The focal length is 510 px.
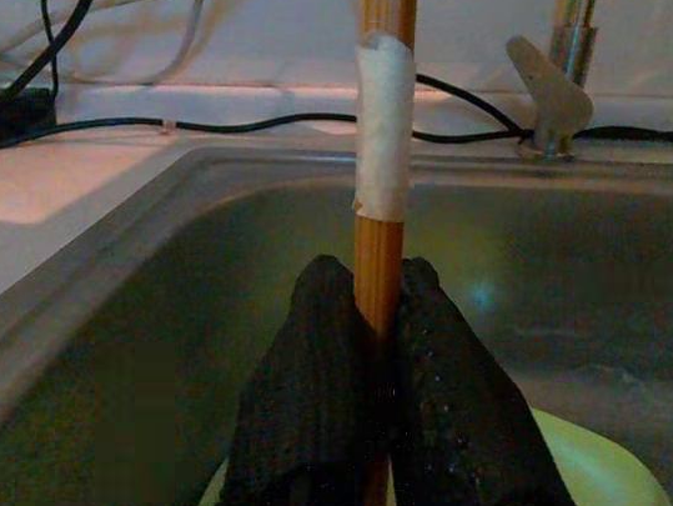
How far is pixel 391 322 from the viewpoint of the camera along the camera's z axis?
8.0 cm

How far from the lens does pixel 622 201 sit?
32.9 cm

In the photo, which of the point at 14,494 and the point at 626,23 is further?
the point at 626,23

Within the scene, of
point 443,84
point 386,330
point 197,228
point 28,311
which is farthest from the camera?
point 443,84

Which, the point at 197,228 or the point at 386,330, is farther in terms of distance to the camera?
the point at 197,228

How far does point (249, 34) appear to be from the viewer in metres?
0.390

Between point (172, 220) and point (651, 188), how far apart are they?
0.300m

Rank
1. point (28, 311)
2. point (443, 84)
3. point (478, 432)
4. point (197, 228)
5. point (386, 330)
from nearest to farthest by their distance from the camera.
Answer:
point (478, 432) < point (386, 330) < point (28, 311) < point (197, 228) < point (443, 84)

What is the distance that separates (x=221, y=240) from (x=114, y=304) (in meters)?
0.091

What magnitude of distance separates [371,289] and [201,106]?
14.53 inches

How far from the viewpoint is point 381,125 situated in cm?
7.5

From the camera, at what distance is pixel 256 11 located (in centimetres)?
38.1

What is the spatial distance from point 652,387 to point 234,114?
386 millimetres

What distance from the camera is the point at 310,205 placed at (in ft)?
1.069

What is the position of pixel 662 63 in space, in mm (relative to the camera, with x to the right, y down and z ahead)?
(254, -148, 386)

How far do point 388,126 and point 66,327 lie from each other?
0.152 metres

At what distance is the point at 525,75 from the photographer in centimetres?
31.4

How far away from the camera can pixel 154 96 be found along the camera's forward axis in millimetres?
406

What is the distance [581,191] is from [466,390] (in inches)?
12.15

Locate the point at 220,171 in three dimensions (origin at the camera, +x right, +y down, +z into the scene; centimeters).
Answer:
(-7.6, -5.3, 32.8)

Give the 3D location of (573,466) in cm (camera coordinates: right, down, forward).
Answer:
(12.8, 11.5, 27.3)

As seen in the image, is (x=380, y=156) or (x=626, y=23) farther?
(x=626, y=23)

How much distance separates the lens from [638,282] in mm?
350
